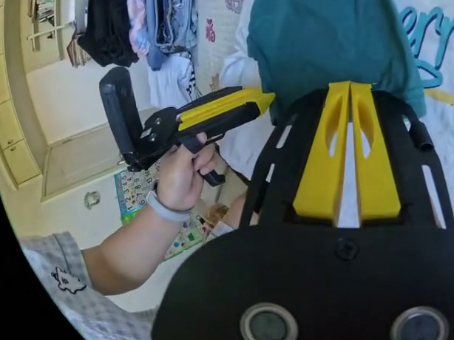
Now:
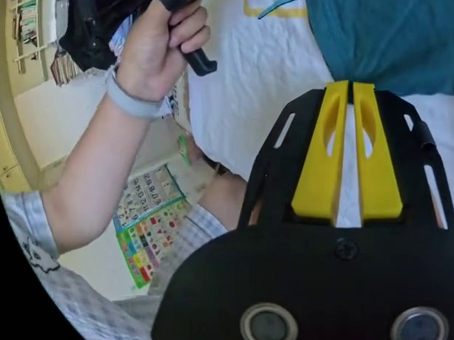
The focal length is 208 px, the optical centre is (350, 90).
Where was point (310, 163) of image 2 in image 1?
on the gripper
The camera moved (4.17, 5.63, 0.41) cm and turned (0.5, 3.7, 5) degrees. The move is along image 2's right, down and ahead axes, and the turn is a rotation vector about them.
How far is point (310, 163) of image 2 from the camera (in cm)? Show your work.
Same point in image 1: it moves with the camera, so can't triangulate
Estimated depth ~ 7.3 cm
